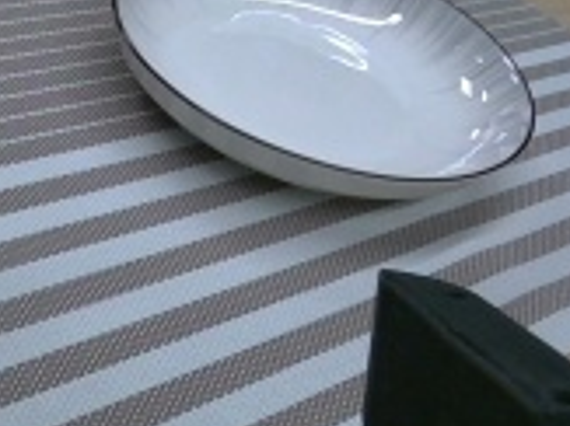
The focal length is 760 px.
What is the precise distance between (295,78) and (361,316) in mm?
136

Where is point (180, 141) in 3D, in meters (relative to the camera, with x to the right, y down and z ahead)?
(-0.043, -0.029, 0.306)

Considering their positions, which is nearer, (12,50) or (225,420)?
(225,420)

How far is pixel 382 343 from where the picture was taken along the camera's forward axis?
4.10 inches

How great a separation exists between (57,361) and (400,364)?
5.48 inches

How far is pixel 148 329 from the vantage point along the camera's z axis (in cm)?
23.1

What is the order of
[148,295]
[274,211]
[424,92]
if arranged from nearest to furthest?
[148,295], [274,211], [424,92]

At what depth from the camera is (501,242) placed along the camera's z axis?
328 mm

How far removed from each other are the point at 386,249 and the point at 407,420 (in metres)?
0.205

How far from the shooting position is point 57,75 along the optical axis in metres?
0.312

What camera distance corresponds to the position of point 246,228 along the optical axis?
28.2 centimetres

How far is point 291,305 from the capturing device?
262 mm

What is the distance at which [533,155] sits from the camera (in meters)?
0.387

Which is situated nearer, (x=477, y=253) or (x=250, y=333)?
(x=250, y=333)

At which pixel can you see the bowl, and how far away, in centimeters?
(323, 57), 38.3 centimeters

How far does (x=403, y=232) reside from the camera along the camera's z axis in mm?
311

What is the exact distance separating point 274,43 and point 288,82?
2.6 centimetres

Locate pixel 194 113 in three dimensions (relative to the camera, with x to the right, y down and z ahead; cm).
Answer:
(-3.3, -3.5, 27.2)
